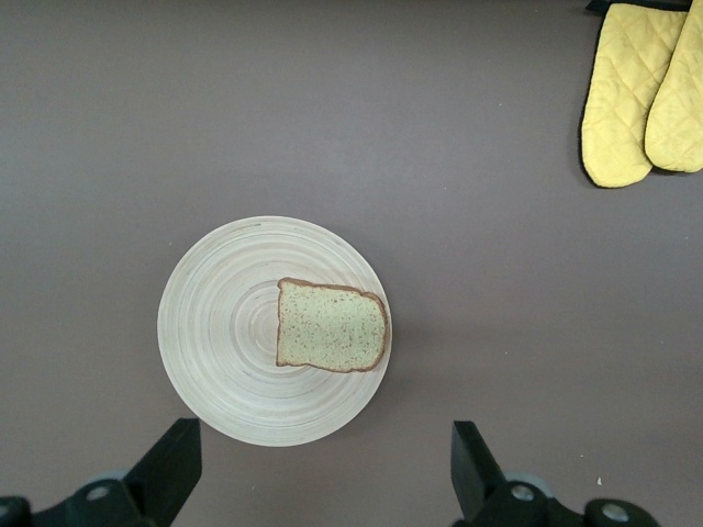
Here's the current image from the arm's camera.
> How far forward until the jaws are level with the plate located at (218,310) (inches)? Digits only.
15.6
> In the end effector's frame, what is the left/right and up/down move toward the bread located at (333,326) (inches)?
left 0.7 and down 1.7
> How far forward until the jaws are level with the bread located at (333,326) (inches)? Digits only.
14.4
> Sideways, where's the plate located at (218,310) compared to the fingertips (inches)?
left 6.7
